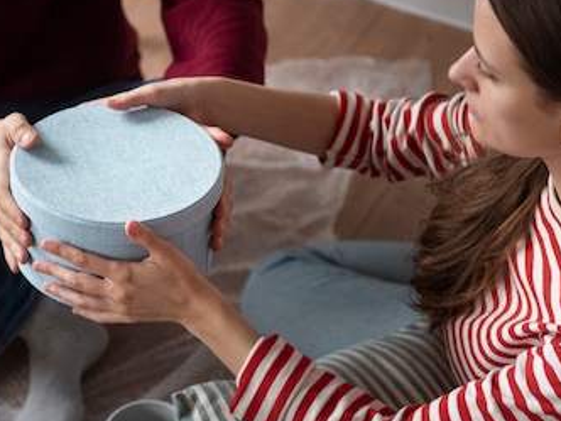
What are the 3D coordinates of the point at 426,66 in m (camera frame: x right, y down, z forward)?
(0.26, -0.26, 2.28)

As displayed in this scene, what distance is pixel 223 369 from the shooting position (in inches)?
70.0

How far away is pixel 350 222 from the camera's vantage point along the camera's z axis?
2.02 metres

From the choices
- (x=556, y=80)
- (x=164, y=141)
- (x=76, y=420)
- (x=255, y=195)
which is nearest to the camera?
(x=556, y=80)

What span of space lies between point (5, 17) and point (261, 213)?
569 mm

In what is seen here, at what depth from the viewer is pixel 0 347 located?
67.6 inches

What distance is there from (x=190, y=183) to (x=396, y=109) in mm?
337

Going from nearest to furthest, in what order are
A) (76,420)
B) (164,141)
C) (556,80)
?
1. (556,80)
2. (164,141)
3. (76,420)

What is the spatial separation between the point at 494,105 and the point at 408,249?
2.29ft

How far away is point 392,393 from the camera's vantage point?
1343 mm

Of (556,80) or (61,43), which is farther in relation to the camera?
(61,43)

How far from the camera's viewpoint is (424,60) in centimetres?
230

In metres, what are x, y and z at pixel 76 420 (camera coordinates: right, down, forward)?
(-0.27, 0.28, 1.67)

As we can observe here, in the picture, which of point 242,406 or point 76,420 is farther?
point 76,420

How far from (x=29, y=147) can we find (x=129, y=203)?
137 millimetres

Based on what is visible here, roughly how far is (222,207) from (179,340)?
1.97 feet

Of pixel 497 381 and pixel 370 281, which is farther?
pixel 370 281

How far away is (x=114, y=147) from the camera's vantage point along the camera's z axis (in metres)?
1.23

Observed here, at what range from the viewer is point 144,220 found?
3.73ft

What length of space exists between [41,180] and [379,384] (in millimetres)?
428

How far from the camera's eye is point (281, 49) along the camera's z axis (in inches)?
91.4

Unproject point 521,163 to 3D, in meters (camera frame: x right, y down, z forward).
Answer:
(0.24, -0.05, 1.26)

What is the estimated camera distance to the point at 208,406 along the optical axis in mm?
1314
